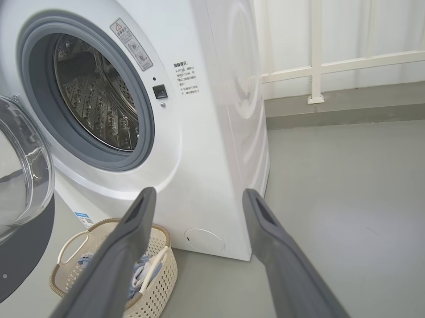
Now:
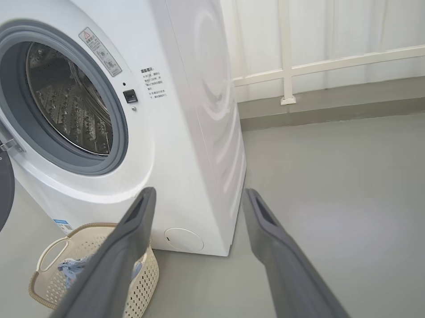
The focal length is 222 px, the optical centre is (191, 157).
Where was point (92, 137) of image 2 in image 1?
[115, 132]
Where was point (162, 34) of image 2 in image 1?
[199, 25]
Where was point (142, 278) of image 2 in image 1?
[161, 277]
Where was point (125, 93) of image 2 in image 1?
[154, 88]
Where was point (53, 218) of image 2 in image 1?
[75, 211]
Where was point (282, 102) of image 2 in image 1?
[309, 100]
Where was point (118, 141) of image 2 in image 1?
[144, 137]
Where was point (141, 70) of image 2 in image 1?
[173, 65]
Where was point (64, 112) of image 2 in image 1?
[88, 106]
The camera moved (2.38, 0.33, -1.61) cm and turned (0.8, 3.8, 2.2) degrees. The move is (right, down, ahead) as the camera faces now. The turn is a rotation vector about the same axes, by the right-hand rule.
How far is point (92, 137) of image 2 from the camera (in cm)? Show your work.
Match in image 1: (115, 132)
Lens distortion: small
Without the rotation = (115, 132) rotated by (-0.8, -3.8, -2.2) degrees = (97, 138)
Disparity in x = 97 − 92 = 5 px, too small to triangulate
Estimated depth ≈ 59.7 cm
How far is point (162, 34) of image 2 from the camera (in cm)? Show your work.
Match in image 1: (199, 25)
Lens distortion: small
Without the rotation = (199, 25) rotated by (-0.8, -3.8, -2.2) degrees = (179, 29)
Disparity in x = 179 − 162 = 17 px
Pixels from centre = 179 − 191 = -12 px
Depth = (focal length × move right − pixels from centre × move ahead) ÷ disparity = (222 × 2.38 − (-12) × (-1.61)) ÷ 17 = (528.36 − 19.32) ÷ 17 = 509.04 ÷ 17 = 29.9 cm
